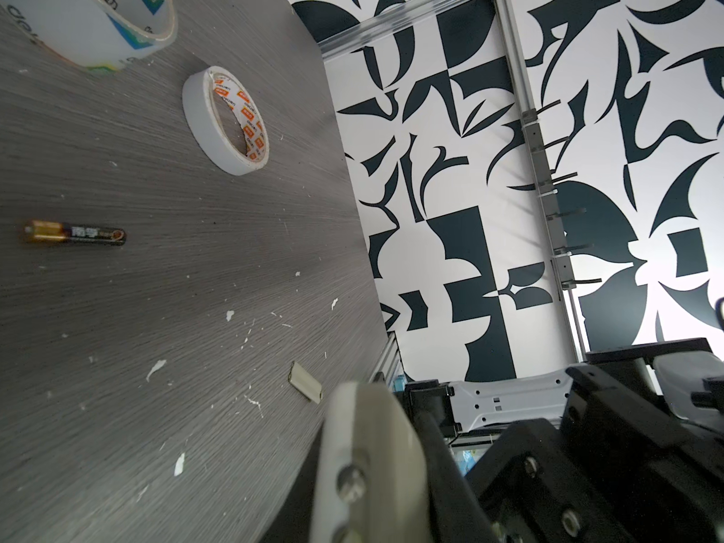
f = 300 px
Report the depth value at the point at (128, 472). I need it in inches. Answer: about 7.1 in
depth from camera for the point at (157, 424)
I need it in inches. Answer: about 7.8 in
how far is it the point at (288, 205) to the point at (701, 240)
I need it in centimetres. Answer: about 87.7 cm
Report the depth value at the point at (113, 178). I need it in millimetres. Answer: about 202 mm
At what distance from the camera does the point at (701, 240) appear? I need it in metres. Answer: about 0.632 m
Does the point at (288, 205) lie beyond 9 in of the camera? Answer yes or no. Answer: yes
